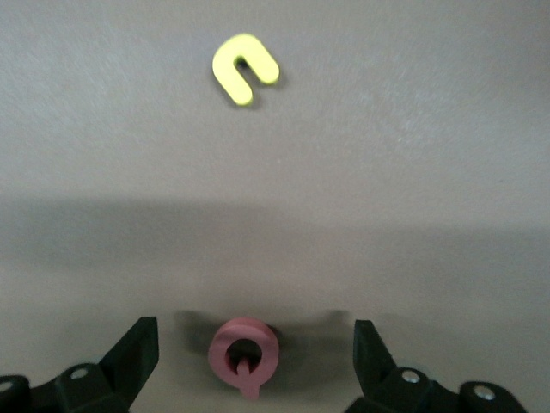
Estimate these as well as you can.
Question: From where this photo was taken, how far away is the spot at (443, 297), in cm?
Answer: About 15.5 cm

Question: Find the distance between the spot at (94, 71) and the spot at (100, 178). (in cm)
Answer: About 4.6 cm

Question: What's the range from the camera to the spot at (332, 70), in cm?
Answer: About 14.3 cm

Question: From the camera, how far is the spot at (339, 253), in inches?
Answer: About 6.0 in

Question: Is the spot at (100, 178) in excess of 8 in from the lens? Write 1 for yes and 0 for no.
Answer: 0

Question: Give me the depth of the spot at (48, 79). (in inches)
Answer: About 5.7 in

